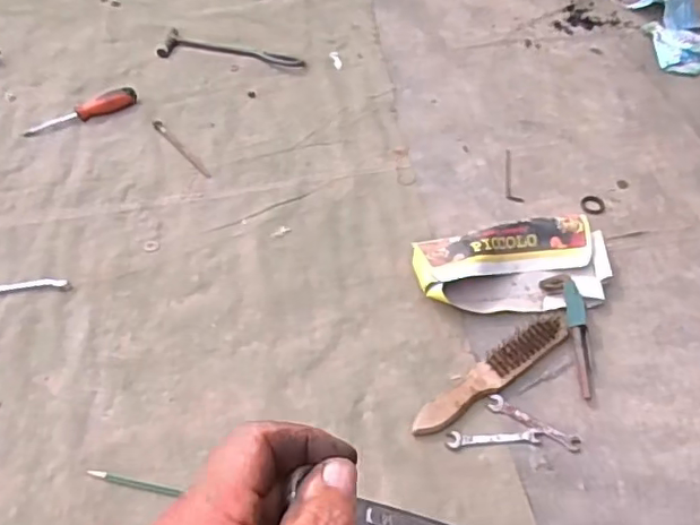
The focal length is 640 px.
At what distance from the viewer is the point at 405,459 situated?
771 millimetres

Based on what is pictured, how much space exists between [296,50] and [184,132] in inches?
11.83

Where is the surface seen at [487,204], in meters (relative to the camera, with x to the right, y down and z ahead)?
(0.218, -0.092, 1.004)

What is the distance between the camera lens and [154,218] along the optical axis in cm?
99.3

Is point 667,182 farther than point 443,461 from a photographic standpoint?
Yes

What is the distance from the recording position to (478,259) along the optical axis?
2.947 ft

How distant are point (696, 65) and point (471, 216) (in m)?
0.596

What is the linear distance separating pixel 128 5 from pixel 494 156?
32.54 inches

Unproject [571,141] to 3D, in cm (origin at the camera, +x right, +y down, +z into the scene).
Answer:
(38.9, -21.1, 111.5)

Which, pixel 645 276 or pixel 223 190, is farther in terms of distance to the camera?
pixel 223 190

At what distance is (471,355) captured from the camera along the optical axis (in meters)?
0.864

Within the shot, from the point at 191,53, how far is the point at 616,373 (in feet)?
3.067

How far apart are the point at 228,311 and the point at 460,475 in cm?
38.5

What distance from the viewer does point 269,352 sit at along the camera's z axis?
0.868 m

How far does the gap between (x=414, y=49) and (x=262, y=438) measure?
1.140 metres

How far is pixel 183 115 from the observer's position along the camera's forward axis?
3.676 feet

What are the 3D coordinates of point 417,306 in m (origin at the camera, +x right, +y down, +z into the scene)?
(0.098, 0.063, 0.917)

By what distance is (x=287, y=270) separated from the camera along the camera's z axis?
94.7 centimetres

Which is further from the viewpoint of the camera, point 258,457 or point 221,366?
point 221,366

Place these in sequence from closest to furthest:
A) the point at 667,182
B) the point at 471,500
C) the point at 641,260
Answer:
the point at 471,500
the point at 641,260
the point at 667,182

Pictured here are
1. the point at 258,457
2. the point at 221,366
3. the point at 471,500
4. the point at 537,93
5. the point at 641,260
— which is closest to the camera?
the point at 258,457

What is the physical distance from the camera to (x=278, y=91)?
1164 millimetres

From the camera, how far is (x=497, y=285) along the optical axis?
92.9 centimetres
